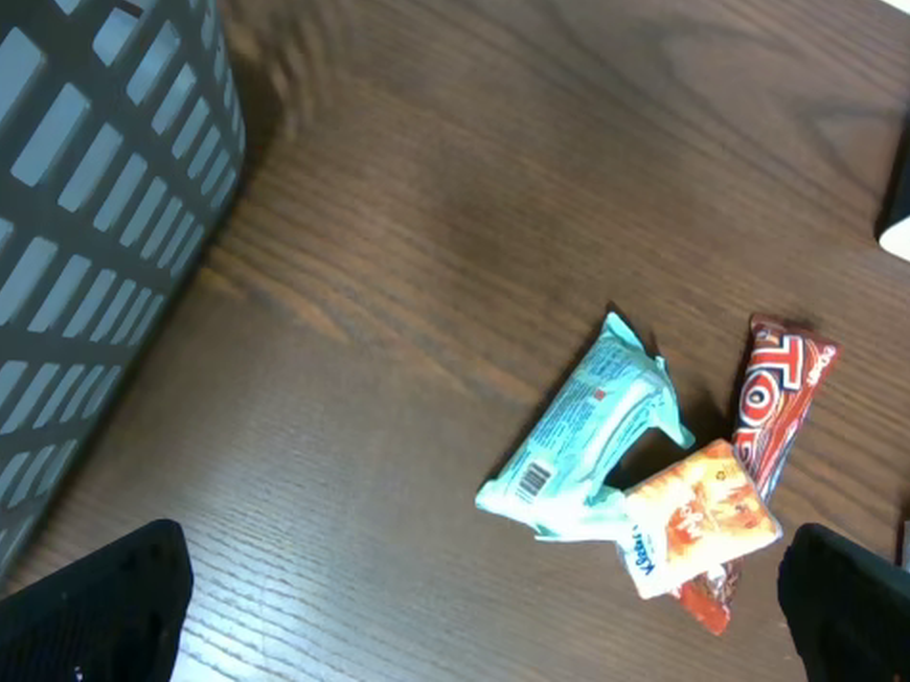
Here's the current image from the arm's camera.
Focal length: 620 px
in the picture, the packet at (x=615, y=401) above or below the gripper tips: above
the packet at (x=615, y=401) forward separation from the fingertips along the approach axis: 198 millimetres
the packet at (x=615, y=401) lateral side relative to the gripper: right
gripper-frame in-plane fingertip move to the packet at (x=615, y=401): 68 millimetres right; 95 millimetres down
